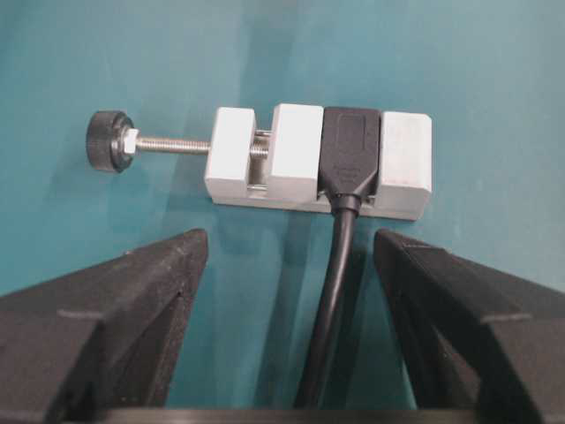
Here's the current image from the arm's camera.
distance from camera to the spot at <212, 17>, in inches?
8.1 inches from the camera.
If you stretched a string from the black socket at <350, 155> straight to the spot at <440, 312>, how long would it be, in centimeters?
roughly 5.7 centimeters
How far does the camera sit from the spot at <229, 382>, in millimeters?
The camera is 154 millimeters from the spot at <229, 382>.
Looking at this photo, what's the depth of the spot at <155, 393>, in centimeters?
Approximately 12.6 centimeters.
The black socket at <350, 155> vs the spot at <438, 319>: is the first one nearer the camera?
no
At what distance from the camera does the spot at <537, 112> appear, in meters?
Close to 0.185 meters.
